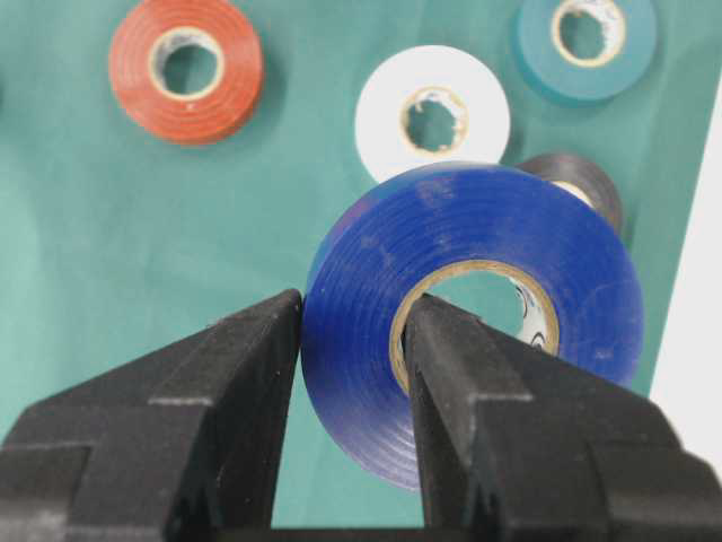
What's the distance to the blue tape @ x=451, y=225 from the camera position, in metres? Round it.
about 0.14 metres

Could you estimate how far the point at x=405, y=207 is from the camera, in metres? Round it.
about 0.14 metres

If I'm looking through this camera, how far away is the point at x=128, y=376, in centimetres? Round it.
about 10 centimetres

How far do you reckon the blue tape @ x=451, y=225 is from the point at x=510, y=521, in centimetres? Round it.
about 8 centimetres

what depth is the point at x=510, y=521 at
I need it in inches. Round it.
about 3 inches

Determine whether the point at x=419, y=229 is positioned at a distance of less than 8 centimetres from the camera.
no

